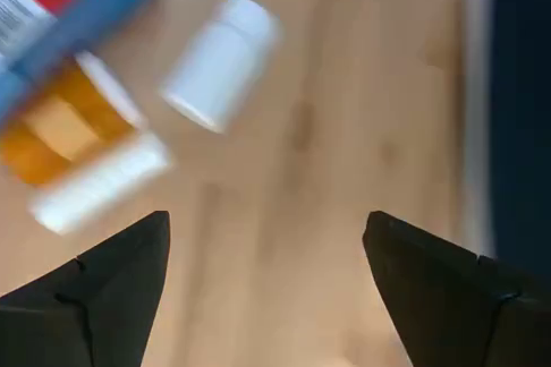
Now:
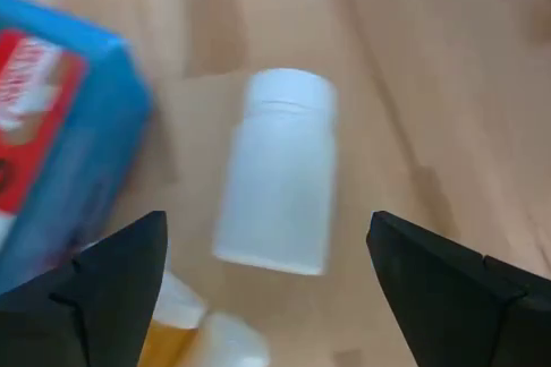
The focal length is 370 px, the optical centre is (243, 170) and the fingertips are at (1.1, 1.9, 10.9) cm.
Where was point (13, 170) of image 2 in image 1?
out of view
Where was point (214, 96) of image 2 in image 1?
out of view
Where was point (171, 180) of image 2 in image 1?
[150, 40]
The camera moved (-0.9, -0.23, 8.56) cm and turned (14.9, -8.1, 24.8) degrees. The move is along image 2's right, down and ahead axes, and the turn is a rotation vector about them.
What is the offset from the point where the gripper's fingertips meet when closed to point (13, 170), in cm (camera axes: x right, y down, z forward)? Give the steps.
In image 1: out of view, so can't triangulate
Depth by eye ≈ 11.7 cm
Right of the camera = (x - centre x) * depth / focal length = (13 - 243) * 11.7 / 370 = -7.3 cm
Down from the camera = (y - centre y) * depth / focal length = (170 - 170) * 11.7 / 370 = 0.0 cm
Offset = (right, down, depth) - fingertips = (-7.3, 0.0, 11.7) - (1.1, 1.9, 10.9) = (-8.4, -1.9, 0.8) cm
Between the fingers? no
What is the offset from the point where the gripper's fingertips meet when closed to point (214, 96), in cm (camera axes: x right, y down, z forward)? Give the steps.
In image 1: out of view, so can't triangulate
Depth by eye ≈ 17.2 cm
Right of the camera = (x - centre x) * depth / focal length = (214 - 243) * 17.2 / 370 = -1.3 cm
Down from the camera = (y - centre y) * depth / focal length = (96 - 170) * 17.2 / 370 = -3.4 cm
Offset = (right, down, depth) - fingertips = (-1.3, -3.4, 17.2) - (1.1, 1.9, 10.9) = (-2.4, -5.3, 6.3) cm
Between the fingers? no
